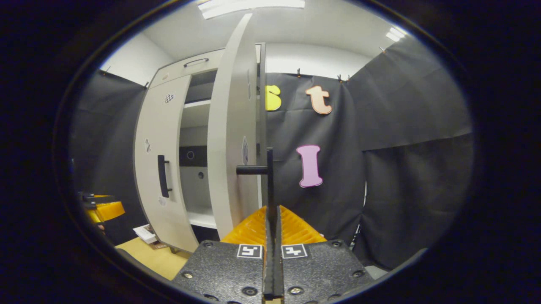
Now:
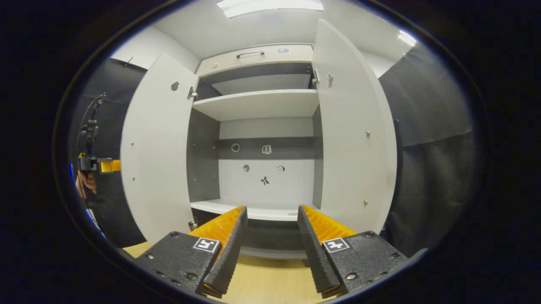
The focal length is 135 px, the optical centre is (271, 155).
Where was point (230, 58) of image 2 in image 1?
[178, 68]
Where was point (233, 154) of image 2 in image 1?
[189, 161]
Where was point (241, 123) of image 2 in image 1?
[195, 130]
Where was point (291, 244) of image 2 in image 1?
hidden
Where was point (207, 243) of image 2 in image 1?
on the gripper
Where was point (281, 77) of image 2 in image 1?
hidden
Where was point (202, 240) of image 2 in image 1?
on the gripper
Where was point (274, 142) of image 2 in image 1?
hidden
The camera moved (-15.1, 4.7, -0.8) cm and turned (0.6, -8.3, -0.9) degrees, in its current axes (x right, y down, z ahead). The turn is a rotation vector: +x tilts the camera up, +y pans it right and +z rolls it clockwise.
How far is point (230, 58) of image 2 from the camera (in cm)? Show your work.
Match in image 1: (178, 68)
Lens distortion: too large to triangulate
Depth by eye ≈ 41.0 cm
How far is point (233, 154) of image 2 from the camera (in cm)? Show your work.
Match in image 1: (189, 161)
Lens distortion: too large to triangulate
Depth by eye ≈ 72.0 cm
